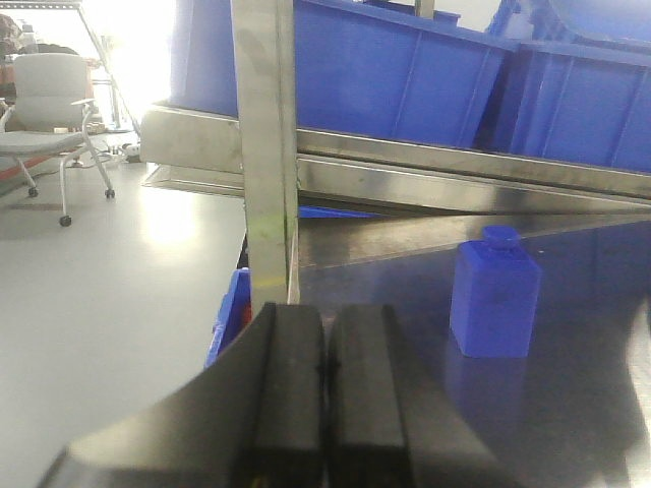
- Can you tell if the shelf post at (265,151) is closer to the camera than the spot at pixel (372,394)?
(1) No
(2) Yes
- 1
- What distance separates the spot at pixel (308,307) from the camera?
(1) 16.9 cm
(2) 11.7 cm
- 2
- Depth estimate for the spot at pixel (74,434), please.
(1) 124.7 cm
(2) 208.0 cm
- 1
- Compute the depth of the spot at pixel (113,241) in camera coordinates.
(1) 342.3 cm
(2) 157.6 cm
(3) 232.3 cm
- 3
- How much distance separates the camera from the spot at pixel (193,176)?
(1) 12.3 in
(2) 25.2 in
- 2
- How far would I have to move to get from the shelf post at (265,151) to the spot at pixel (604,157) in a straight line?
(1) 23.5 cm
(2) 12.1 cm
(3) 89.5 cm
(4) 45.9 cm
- 4
